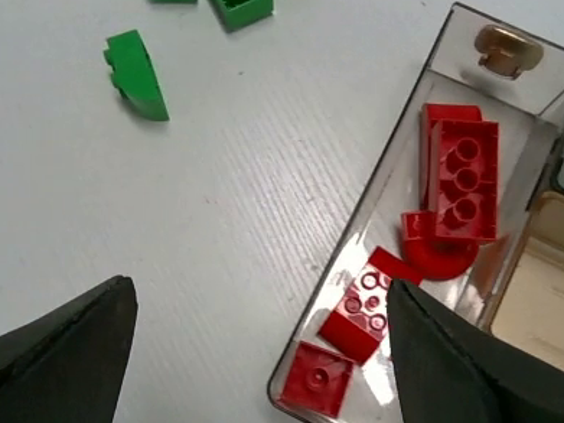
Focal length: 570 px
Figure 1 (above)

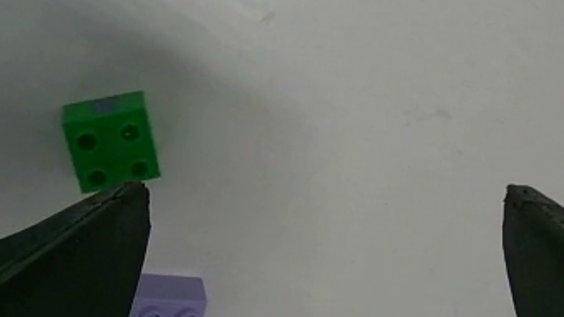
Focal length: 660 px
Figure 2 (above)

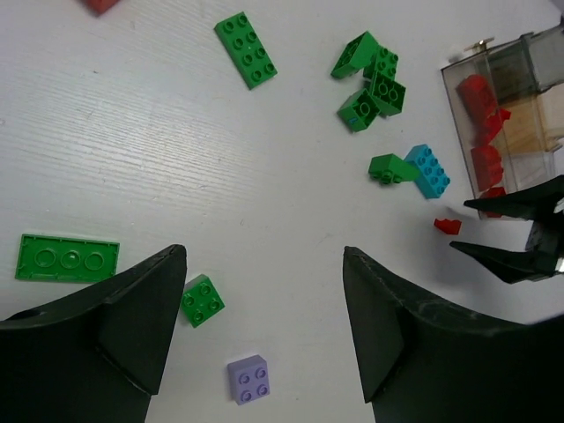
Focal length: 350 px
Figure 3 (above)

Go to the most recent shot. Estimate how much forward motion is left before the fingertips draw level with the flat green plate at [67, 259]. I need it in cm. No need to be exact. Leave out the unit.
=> 5
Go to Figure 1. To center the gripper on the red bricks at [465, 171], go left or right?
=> right
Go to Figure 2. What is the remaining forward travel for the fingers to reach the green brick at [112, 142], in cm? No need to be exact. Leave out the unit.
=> 7
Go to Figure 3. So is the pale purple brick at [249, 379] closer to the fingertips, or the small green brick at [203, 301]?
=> small green brick
